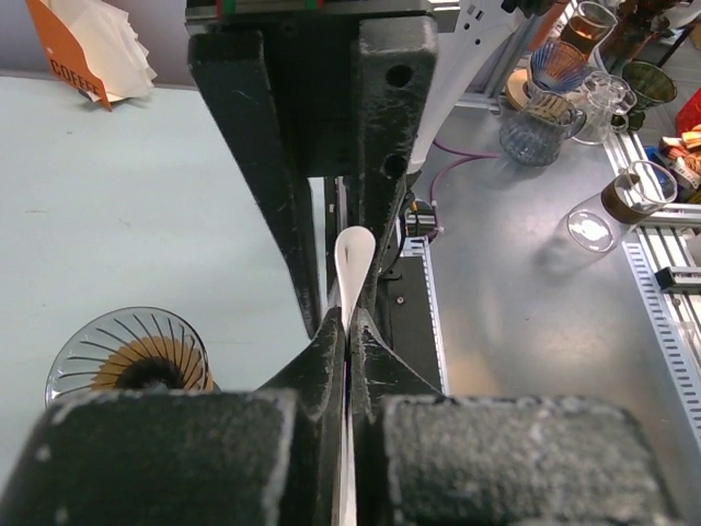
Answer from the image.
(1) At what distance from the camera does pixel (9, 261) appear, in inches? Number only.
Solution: 21.0
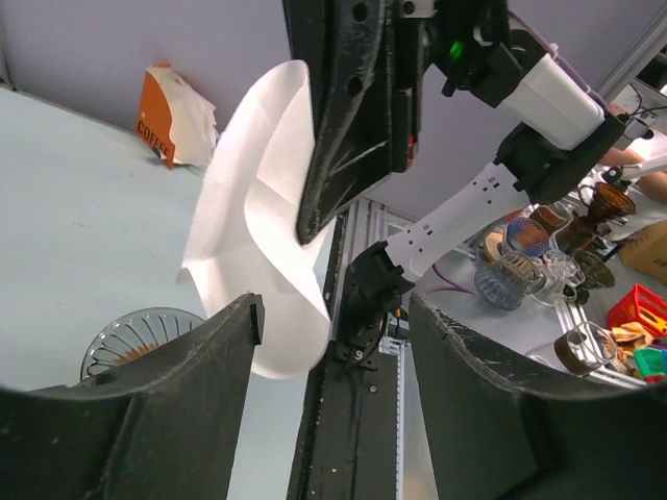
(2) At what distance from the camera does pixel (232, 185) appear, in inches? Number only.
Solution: 6.1
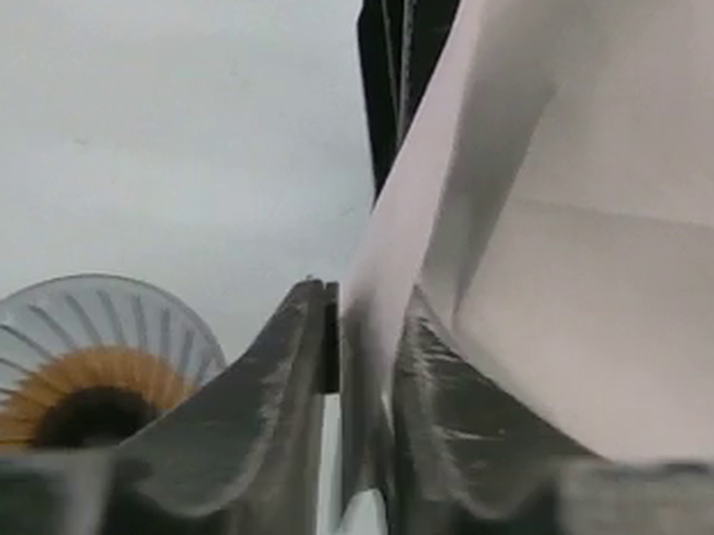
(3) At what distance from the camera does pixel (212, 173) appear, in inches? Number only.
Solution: 24.9
